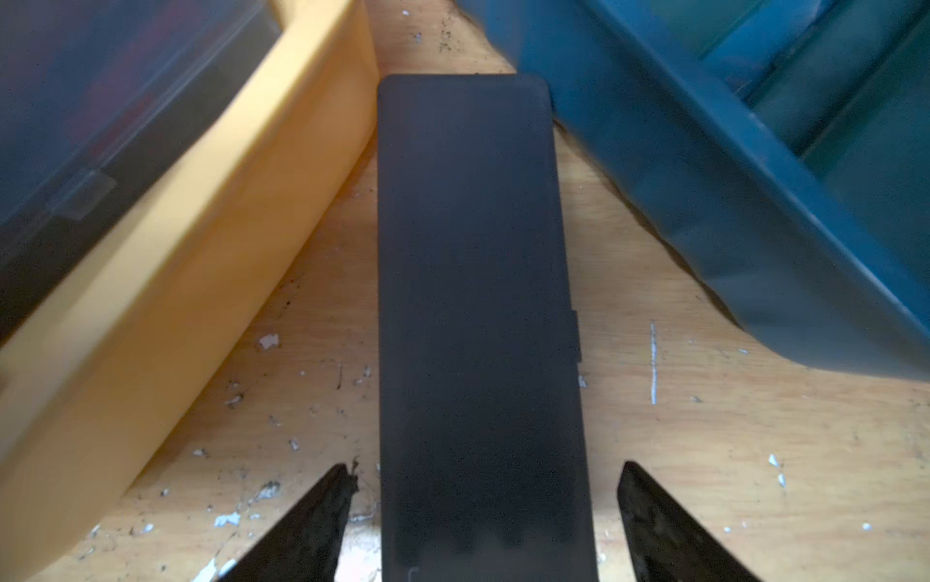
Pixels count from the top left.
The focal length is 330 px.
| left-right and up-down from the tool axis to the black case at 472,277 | 0.1 centimeters left / 4.2 centimeters up |
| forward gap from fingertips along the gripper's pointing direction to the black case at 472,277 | 4.1 centimeters |
